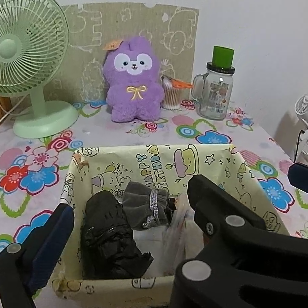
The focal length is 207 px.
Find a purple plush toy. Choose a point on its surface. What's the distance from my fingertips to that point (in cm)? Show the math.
Where the fingertips would meet: pixel (143, 204), depth: about 13.1 cm
Purple plush toy: pixel (134, 84), depth: about 45.1 cm
Ahead = object depth - fingertip depth = 45.1 - 13.1 = 32.0 cm
Right of the fingertips: about -2.3 cm
Down from the fingertips: about -18.5 cm
Total distance = sqrt(ahead^2 + right^2 + down^2) = sqrt(32.0^2 + (-2.3)^2 + (-18.5)^2) = 37.0 cm
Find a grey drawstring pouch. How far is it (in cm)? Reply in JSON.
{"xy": [149, 204], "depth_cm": 21.3}
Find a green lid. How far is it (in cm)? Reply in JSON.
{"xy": [223, 58], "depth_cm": 42.9}
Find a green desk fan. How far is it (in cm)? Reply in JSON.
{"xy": [17, 60], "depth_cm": 28.5}
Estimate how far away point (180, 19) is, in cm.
48.2
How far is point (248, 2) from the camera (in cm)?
45.2
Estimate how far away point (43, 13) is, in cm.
26.1
